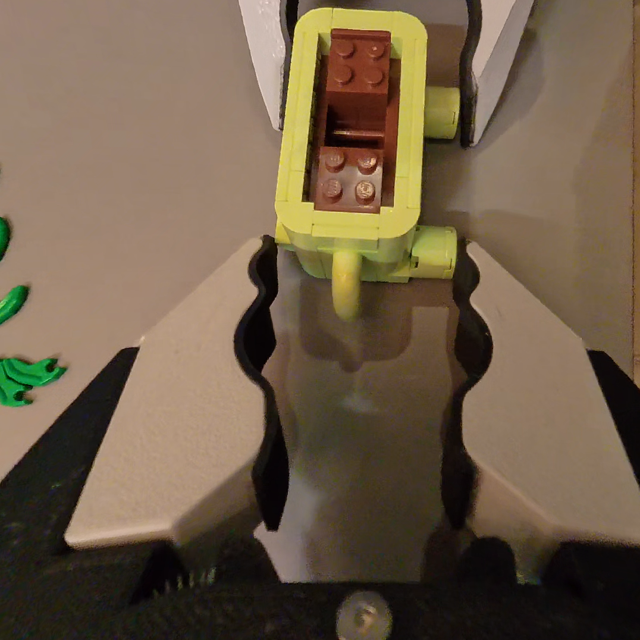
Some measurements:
How far is the lime-yellow lego box seen at (411, 126) from me, looking through this camera? Give it in centimetres. Format: JSON
Answer: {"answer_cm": 11.7}
Could you check if the spot at pixel (102, 15) is closer to the camera than 13 centimeters? Format: JSON
Answer: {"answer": false}
How far away does the spot at pixel (526, 198) sit from the point where this was shot? Give it in centimetres. Format: JSON
Answer: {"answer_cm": 15.1}
Work out how far the spot at pixel (385, 289) is from the camera's viewpoint. Give it in centimetres. Format: JSON
Answer: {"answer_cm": 15.3}
How far away does the spot at pixel (156, 393) sit from the point where this was shot? Give it in centimetres. Format: JSON
Answer: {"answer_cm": 8.8}
the camera and the spot at pixel (102, 195) less than 40 centimeters apart? Format: JSON
Answer: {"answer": true}
Estimate how far the spot at pixel (526, 198) lies from the spot at pixel (102, 15) in the physical scene. Give it in centimetres. Format: JSON
Answer: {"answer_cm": 17.5}
closer one? the spot at pixel (590, 129) / the spot at pixel (264, 267)
Format: JSON
Answer: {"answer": "spot at pixel (264, 267)"}
